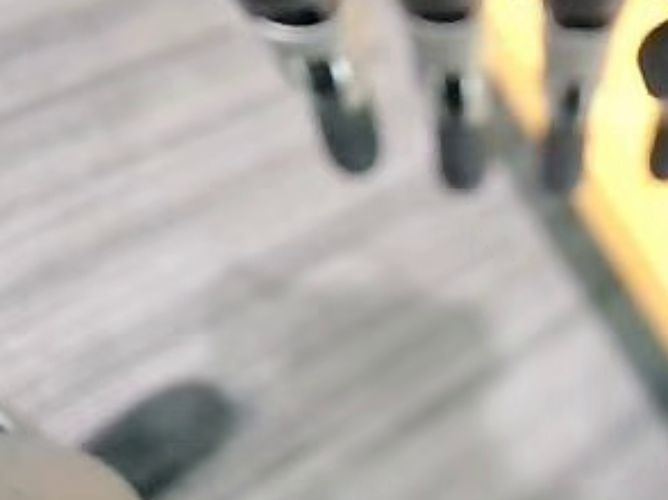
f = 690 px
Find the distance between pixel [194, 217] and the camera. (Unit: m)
0.595 m
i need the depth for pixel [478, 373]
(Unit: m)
0.568 m
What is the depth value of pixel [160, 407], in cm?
54.4 cm
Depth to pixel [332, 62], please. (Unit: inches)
6.4 in
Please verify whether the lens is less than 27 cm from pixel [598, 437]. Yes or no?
No
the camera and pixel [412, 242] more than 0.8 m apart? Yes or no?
No
